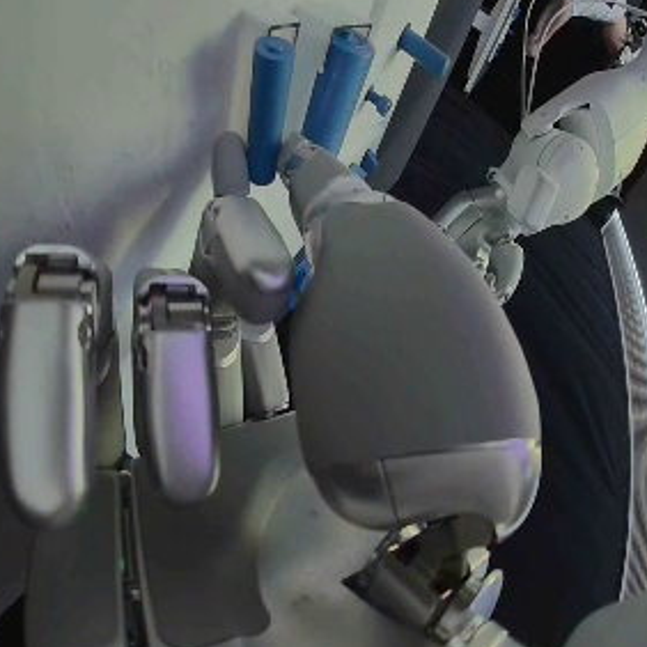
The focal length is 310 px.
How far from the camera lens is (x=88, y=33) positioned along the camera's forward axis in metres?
0.046

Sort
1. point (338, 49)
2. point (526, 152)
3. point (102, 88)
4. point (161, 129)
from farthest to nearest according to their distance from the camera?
point (526, 152)
point (338, 49)
point (161, 129)
point (102, 88)

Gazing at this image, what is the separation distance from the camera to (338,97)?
0.406 feet

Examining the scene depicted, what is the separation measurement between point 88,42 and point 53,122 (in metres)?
0.020

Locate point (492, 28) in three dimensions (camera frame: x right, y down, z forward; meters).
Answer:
(0.831, -1.025, 1.033)

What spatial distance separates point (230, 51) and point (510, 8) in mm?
1606

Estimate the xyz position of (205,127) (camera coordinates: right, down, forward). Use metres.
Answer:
(-0.046, -0.060, 0.103)

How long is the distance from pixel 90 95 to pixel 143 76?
17 millimetres

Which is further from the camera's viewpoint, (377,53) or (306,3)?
(377,53)

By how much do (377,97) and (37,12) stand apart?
0.701ft

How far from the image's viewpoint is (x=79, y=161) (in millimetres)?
66

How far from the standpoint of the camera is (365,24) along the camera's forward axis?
117 millimetres

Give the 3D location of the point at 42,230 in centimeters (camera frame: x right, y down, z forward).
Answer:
(-8.5, -1.8, 6.7)

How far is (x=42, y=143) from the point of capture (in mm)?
53

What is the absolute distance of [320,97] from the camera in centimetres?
12.4

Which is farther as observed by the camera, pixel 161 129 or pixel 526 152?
pixel 526 152

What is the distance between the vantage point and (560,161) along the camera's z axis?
0.250m

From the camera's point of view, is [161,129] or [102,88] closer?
[102,88]

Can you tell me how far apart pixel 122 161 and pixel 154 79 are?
0.97 inches

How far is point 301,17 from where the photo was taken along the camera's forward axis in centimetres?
9.1

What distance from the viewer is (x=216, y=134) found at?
0.111 meters

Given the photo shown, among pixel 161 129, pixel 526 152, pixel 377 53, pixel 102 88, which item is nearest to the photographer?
pixel 102 88

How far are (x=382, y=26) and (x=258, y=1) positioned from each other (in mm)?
115
